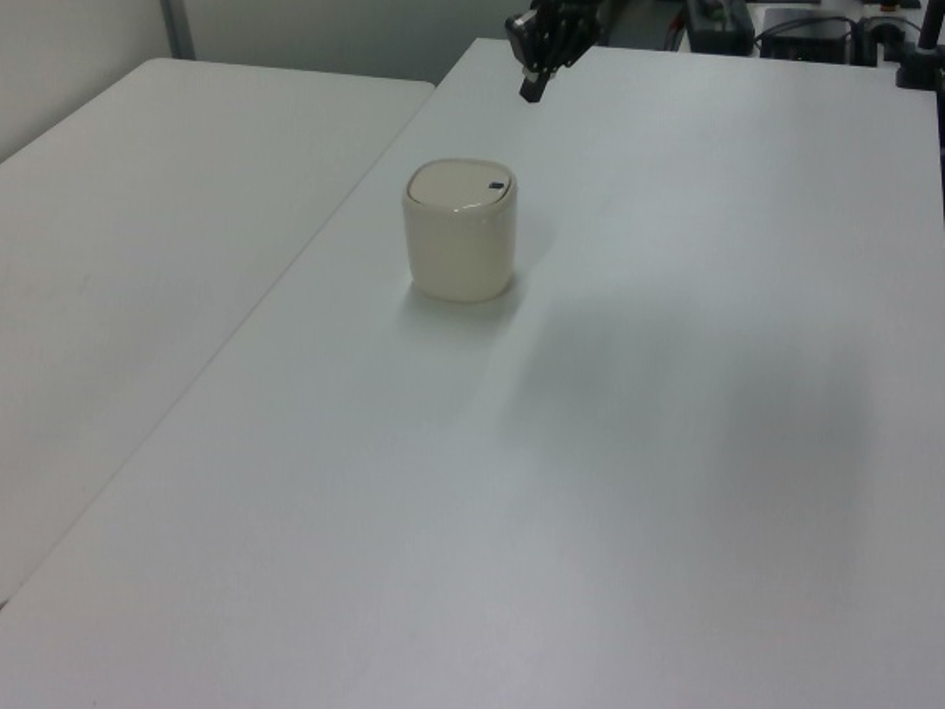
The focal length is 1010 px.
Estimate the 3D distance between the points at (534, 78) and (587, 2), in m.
0.109
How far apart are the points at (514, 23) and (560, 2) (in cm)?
5.0
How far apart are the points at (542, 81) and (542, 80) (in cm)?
0.3
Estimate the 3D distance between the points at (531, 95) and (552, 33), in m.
0.080
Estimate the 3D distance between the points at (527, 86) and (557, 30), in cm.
7.8
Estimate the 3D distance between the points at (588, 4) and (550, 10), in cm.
3.9
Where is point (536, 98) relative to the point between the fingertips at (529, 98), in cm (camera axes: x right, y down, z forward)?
0.6, 0.2, -1.0
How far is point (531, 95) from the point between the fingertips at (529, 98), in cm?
1.3
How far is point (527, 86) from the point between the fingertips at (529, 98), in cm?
2.3
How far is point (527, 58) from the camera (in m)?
1.046
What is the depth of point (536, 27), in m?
1.038
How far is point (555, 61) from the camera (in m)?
1.074
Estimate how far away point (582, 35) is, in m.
1.082
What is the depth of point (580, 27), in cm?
104.5
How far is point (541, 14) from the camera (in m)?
1.014
